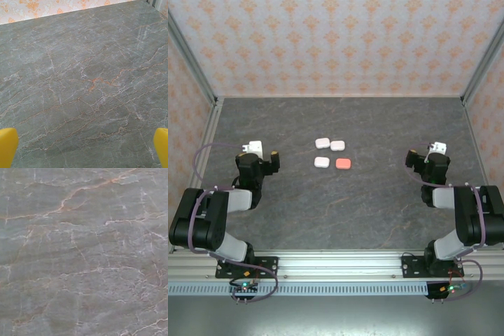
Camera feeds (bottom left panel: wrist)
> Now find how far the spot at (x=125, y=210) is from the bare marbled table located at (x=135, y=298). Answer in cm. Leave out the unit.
10
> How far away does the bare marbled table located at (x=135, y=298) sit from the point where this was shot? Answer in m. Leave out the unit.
0.21
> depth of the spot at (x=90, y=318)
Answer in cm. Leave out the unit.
21
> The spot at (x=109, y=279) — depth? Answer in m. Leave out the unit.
0.23
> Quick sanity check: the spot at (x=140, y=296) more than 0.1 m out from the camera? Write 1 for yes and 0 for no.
1
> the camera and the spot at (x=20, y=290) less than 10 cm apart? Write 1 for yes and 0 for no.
0
